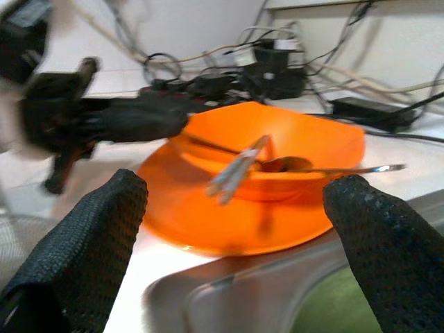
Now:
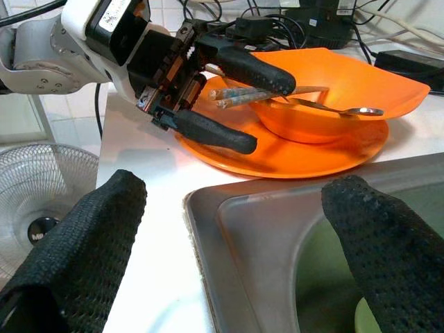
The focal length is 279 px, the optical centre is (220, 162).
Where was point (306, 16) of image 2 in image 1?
[261, 71]
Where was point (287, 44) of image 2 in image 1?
[247, 96]
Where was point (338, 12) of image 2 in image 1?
[289, 66]
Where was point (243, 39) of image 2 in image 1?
[204, 95]
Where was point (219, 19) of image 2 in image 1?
[179, 78]
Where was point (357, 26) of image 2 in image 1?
[309, 77]
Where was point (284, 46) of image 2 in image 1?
[243, 99]
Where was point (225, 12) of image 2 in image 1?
[187, 70]
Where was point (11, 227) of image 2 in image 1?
out of view
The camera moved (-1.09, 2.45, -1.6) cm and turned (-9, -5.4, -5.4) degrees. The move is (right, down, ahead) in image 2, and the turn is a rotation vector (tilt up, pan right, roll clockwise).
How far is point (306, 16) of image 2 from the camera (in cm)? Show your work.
Match in image 1: (261, 71)
Lens distortion: small
Without the rotation = (261, 71) rotated by (9, 5.4, 5.4) degrees = (303, 23)
Parallax in y = 23 − 16 = 7 px, too small to triangulate
Estimated depth ≈ 61.6 cm
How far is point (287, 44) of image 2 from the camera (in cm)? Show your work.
Match in image 1: (247, 96)
Lens distortion: small
Without the rotation = (247, 96) rotated by (9, 5.4, 5.4) degrees = (285, 51)
Parallax in y = 51 − 44 = 7 px, too small to triangulate
Estimated depth ≈ 57.1 cm
